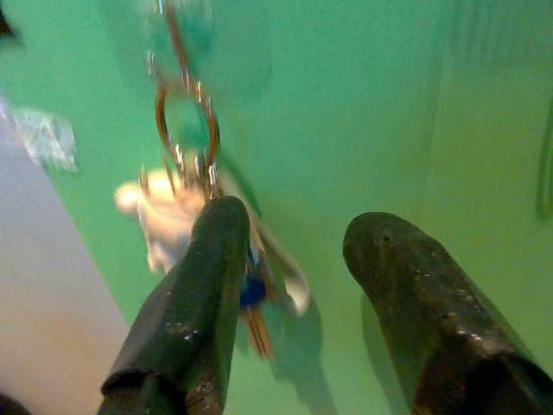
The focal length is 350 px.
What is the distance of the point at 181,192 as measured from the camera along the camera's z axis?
0.424ft

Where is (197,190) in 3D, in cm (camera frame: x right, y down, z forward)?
(-2.9, -0.5, 12.7)

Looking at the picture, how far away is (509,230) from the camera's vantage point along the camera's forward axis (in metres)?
0.107

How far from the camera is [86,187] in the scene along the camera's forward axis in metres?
0.157

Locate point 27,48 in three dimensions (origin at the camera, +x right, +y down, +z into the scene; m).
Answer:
(-0.090, -0.056, 0.126)

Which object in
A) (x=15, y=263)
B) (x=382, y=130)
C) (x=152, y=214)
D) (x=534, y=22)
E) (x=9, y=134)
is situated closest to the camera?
(x=534, y=22)

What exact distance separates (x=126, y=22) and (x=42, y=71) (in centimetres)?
4.8

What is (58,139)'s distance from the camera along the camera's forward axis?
0.484 feet

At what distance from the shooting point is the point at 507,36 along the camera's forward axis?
0.082 meters

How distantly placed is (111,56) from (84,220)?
0.092m

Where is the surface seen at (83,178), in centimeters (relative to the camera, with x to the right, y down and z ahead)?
(-8.6, -1.1, 15.5)

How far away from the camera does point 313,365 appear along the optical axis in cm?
17.0

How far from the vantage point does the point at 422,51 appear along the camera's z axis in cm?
8.8

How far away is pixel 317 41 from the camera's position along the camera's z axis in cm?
9.4

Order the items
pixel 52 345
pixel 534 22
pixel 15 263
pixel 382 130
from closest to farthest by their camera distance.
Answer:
pixel 534 22
pixel 382 130
pixel 15 263
pixel 52 345

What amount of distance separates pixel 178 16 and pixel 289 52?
1.34 inches

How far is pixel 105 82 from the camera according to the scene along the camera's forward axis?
121mm

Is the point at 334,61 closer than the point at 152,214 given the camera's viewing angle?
Yes

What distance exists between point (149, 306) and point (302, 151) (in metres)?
0.068

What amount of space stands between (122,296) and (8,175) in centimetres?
8.8

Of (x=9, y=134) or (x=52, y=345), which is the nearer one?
(x=9, y=134)

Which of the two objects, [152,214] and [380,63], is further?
[152,214]

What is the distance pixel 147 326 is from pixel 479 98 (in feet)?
0.310
